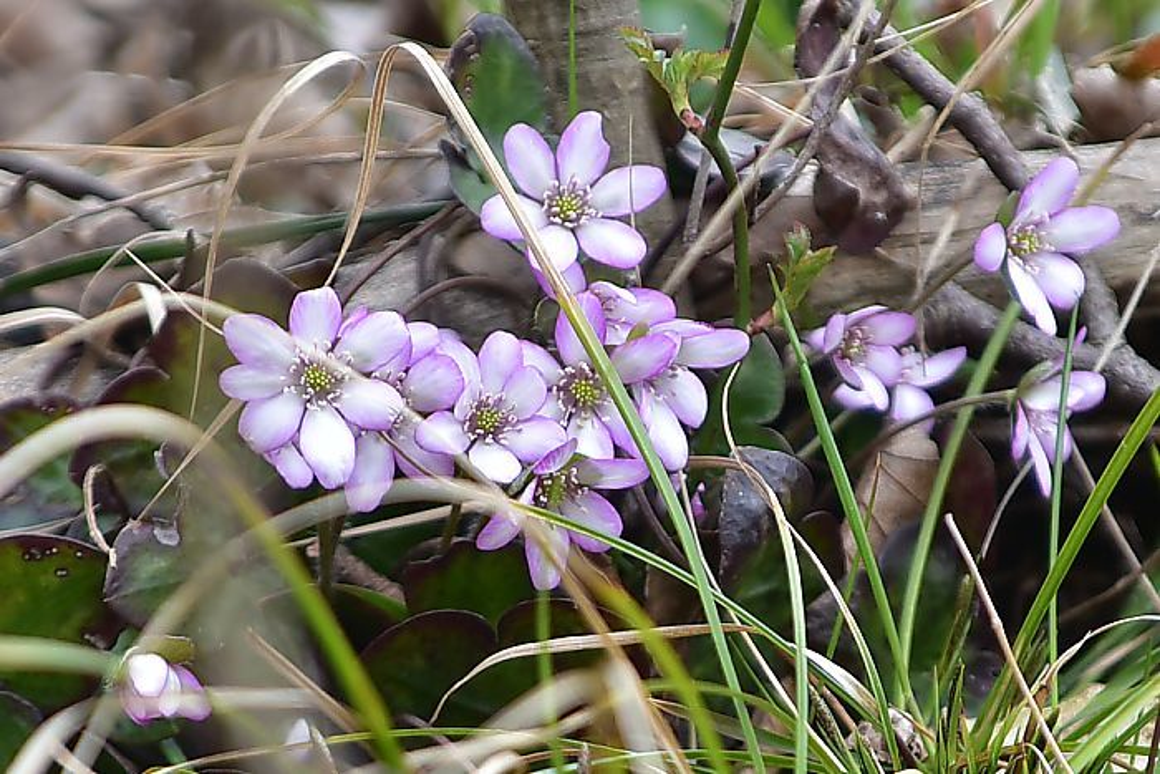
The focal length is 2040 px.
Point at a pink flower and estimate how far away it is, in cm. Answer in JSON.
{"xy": [574, 194], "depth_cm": 29.9}
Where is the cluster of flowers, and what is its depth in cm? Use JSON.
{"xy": [499, 390], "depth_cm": 27.8}
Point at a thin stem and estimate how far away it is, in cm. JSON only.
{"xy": [1058, 506], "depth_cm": 29.3}
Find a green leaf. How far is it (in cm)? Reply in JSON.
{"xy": [497, 78], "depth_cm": 31.4}
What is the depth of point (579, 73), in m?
0.330
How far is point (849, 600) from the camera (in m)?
0.301
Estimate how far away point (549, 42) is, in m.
0.329
